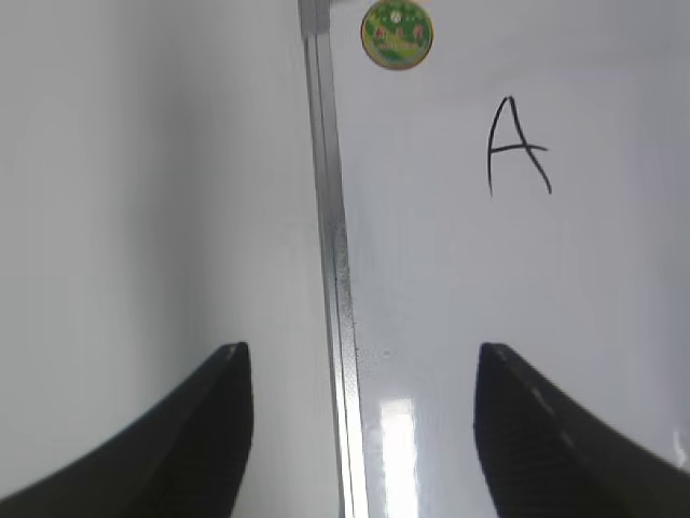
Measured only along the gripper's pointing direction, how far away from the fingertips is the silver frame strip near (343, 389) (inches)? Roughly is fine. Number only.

9

